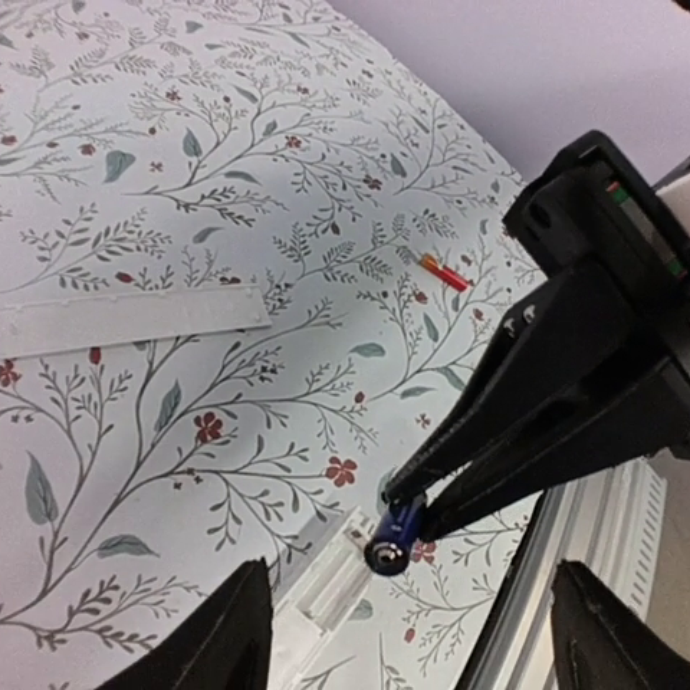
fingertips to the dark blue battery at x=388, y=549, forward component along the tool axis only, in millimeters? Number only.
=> 6
